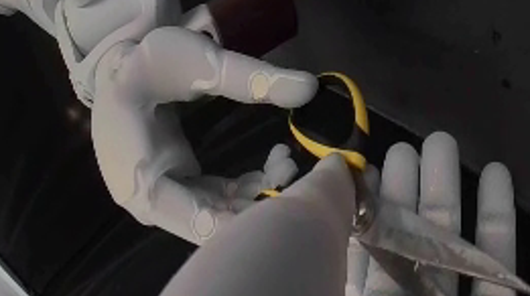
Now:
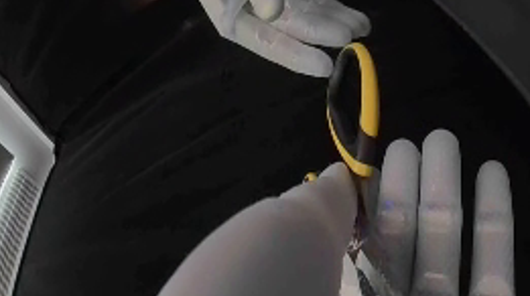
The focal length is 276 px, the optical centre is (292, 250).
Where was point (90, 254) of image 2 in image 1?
out of view
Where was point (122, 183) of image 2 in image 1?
out of view
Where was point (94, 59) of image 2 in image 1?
[73, 221]
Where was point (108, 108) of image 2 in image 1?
[90, 269]
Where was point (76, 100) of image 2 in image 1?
[58, 262]
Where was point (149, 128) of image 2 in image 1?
[130, 288]
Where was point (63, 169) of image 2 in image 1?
out of view
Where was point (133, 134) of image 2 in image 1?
[115, 295]
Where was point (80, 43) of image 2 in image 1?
[58, 205]
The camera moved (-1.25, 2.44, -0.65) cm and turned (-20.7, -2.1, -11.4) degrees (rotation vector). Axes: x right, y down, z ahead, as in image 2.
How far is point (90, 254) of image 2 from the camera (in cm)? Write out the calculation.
Match in image 1: out of view, so can't triangulate
Depth: about 70.5 cm
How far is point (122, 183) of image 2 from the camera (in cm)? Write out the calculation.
Match in image 1: out of view, so can't triangulate
Depth: about 77.5 cm
